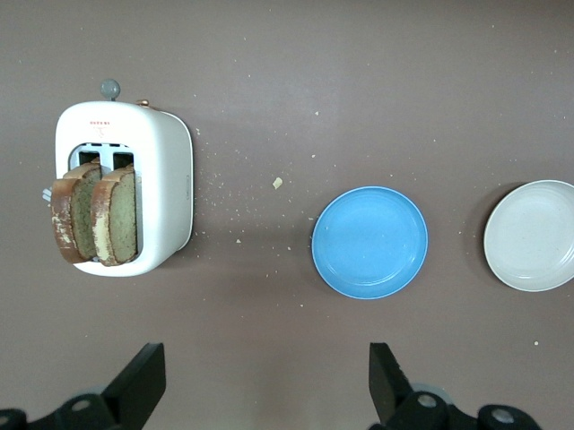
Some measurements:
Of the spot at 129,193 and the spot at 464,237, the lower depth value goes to the spot at 129,193.
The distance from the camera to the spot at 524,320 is 65 cm.
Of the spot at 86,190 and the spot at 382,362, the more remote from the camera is the spot at 86,190.
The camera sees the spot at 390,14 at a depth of 55 cm.
